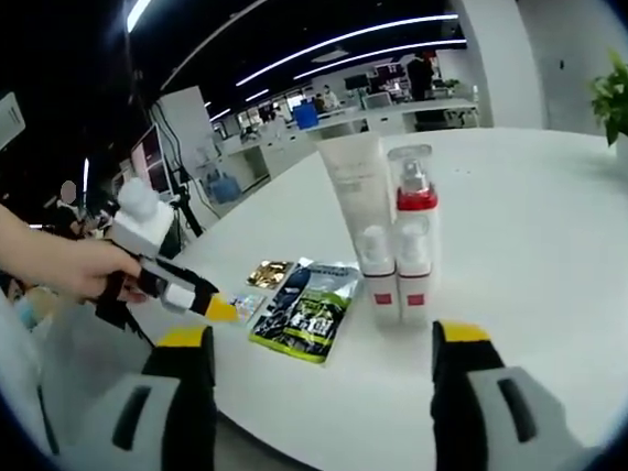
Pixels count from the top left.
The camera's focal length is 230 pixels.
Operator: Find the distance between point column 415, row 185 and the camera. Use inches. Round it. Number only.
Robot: 7
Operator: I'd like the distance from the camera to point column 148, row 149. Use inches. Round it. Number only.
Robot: 23
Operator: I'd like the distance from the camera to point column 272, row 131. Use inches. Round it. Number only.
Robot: 118
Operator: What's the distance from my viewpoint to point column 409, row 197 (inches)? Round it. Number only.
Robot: 7
